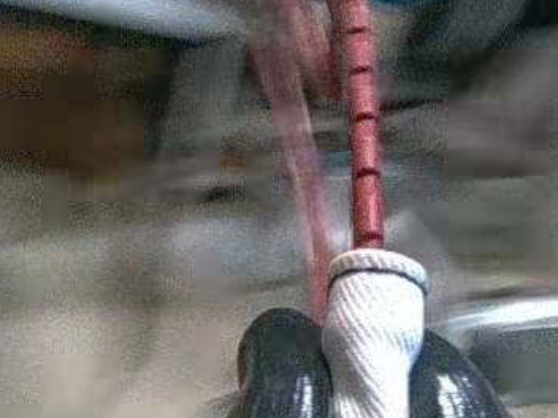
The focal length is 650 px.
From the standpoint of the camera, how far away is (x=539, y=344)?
12.36 inches

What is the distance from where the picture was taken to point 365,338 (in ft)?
0.24

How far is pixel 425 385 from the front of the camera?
0.229ft

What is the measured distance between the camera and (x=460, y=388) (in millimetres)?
68

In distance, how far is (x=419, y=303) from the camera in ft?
0.25

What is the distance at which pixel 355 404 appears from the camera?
0.238ft

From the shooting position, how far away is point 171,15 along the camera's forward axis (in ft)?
3.25
